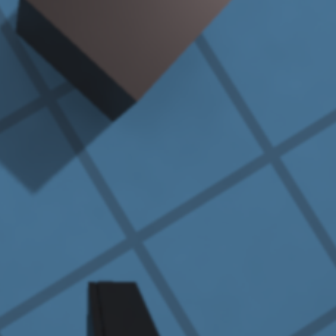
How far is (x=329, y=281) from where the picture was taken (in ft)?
0.807

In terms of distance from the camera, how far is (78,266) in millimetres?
229

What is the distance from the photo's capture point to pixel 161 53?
0.648ft

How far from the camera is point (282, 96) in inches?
9.73

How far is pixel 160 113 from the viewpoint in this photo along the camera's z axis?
23.8 cm
